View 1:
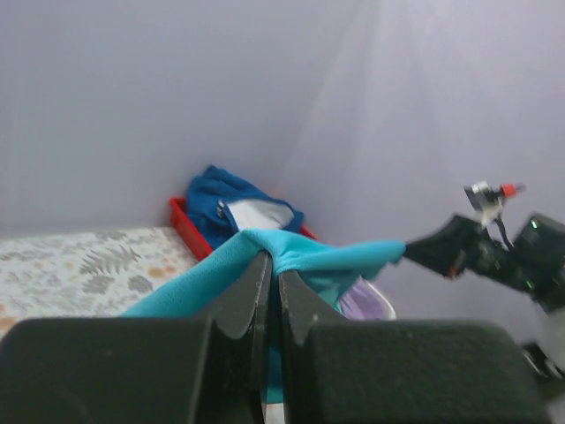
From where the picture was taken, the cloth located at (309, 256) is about 13.5 centimetres away.
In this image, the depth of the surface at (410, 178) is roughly 98.4 centimetres.
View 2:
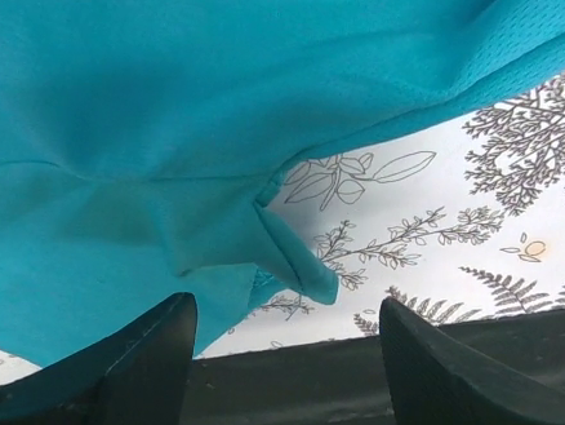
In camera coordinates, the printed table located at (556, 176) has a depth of 16.8 centimetres.
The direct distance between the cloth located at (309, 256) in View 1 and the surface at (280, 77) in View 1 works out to 100.5 centimetres.
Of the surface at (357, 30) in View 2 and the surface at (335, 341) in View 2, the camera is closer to the surface at (357, 30) in View 2.
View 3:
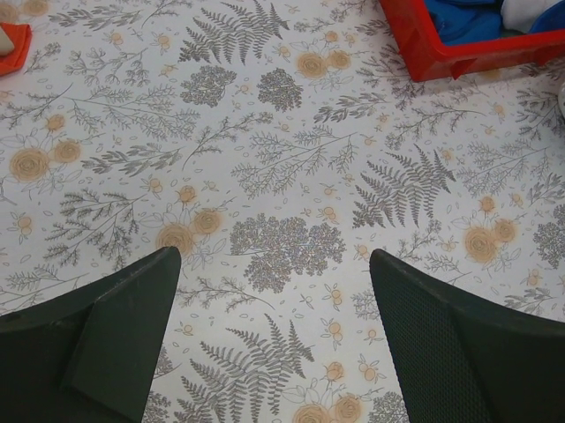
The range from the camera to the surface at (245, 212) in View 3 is 39.4 centimetres.
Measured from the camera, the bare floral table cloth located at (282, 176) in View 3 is 41.1 centimetres away.
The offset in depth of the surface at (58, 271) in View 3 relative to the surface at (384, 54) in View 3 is -12.4 centimetres.
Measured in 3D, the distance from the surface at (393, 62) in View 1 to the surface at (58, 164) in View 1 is 92.7 centimetres.
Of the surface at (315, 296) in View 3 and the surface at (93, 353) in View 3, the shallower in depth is the surface at (93, 353) in View 3.
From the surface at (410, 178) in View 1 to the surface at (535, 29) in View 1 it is 42.7 centimetres.
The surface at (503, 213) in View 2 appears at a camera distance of 17.7 centimetres.
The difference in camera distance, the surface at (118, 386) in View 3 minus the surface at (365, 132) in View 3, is -34.5 centimetres.
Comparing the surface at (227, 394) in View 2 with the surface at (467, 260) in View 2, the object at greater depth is the surface at (227, 394) in View 2.
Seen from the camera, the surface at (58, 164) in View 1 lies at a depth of 77.9 centimetres.
